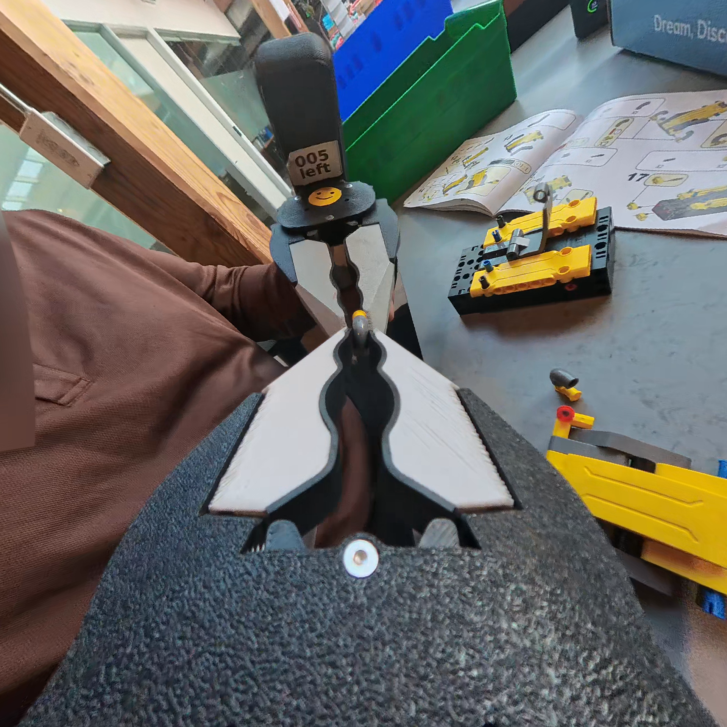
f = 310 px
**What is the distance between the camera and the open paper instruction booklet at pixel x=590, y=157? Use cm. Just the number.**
25.8

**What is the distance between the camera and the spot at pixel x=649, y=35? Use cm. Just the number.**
27.7

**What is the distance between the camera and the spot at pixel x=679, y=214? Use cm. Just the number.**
19.5

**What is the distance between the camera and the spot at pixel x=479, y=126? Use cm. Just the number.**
43.5

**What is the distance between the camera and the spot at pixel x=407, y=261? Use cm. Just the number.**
36.8

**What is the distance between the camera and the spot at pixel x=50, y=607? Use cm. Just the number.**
17.5

